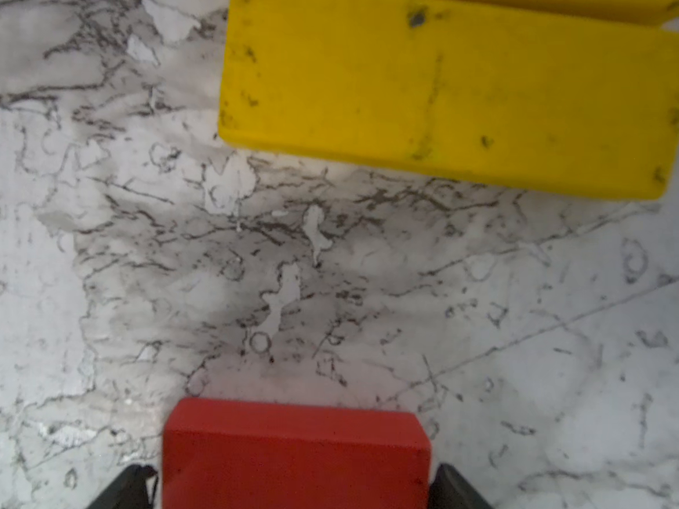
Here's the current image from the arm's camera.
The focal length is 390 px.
Distance of point [490, 222] from the lens? I need it in centimetres. Digits only.
10.0

Point [236, 8] and point [465, 469]: which is further from the camera?
point [465, 469]

Quick one: depth of point [386, 208]? I need it in centimetres. Digits only.
9.8

Which object, point [569, 134] or point [591, 467], has more distance to the camera?
point [591, 467]

If I drew a straight line from point [465, 469] to point [569, 134], how long would it be? I need it in centimetres. Digits only.
7.8

